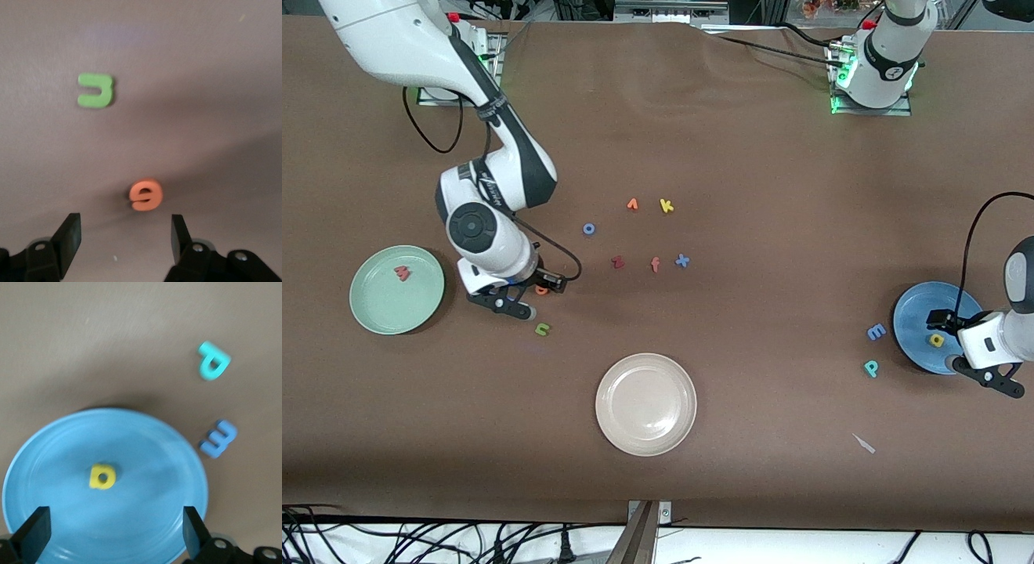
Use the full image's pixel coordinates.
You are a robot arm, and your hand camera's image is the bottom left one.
Input: Give me the side offset to the blue plate located at column 54, row 457, measured from the fingertips. (in meters)
Output: 0.066 metres left
Input: So how far away from us is the blue plate located at column 54, row 457 in this picture (meters)?
Output: 0.223 metres
Input: How far is the blue plate located at column 54, row 457 displaced vertically from the end effector's aim, in the end effector frame (meters)?
Output: 0.025 metres up
